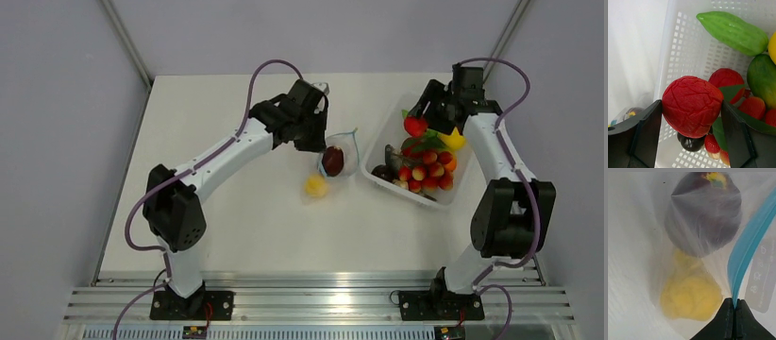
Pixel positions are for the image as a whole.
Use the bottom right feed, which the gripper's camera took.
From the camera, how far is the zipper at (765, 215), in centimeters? 13.3
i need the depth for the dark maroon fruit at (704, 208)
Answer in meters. 0.289
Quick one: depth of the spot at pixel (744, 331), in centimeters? 8.9
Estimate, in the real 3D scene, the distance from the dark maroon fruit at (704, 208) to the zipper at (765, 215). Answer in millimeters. 161
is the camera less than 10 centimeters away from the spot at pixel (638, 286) Nope
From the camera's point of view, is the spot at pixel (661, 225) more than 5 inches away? Yep
